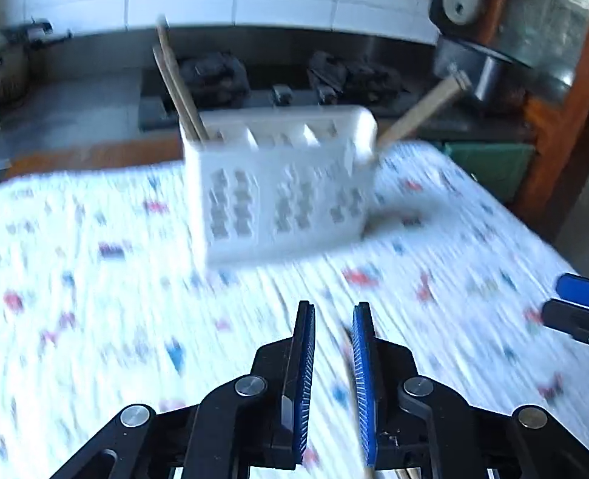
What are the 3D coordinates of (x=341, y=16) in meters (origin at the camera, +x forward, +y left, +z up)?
(1.080, -0.140, 0.738)

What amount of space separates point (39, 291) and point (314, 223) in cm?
30.6

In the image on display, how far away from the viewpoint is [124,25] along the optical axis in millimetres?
880

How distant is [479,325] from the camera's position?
13.80 inches

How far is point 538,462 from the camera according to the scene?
0.048m

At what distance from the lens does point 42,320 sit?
0.986 ft

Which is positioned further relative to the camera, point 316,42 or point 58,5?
point 316,42

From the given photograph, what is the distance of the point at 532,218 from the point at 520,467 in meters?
1.274

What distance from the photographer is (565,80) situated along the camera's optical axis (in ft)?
2.949

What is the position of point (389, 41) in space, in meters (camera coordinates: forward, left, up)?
(1.170, -0.325, 0.704)

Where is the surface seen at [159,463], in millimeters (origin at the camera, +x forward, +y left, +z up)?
(67, 30, -48)

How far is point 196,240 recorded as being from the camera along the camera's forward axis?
1.182 feet

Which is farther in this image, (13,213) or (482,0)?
(482,0)

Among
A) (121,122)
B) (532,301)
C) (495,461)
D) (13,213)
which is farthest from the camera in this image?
(121,122)

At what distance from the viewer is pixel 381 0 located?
1.071 meters

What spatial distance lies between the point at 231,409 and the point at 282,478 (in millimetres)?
206

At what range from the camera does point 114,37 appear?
87.2 centimetres

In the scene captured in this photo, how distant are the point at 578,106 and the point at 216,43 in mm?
1118

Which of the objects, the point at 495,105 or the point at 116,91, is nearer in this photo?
the point at 116,91

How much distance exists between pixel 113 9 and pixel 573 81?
1.385 m

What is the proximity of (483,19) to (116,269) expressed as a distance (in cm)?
138.9

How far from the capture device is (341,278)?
39.1 centimetres

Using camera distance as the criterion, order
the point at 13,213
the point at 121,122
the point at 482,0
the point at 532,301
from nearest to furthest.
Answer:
1. the point at 532,301
2. the point at 13,213
3. the point at 121,122
4. the point at 482,0
